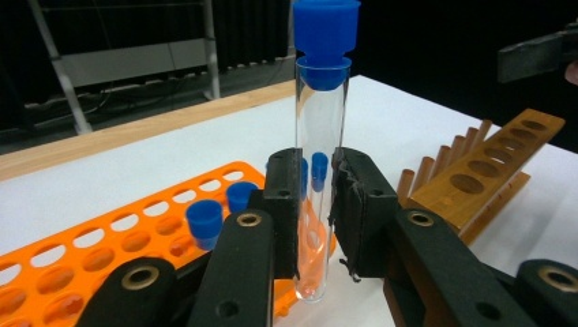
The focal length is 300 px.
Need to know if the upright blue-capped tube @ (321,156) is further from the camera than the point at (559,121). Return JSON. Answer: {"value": false}
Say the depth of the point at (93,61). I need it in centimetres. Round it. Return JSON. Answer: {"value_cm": 143}
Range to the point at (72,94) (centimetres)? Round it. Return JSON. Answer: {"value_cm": 140}
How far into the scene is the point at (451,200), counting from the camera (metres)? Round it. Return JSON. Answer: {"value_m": 0.19}
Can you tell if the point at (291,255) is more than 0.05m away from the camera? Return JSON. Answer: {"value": true}
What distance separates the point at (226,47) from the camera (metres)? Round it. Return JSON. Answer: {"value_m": 2.28}
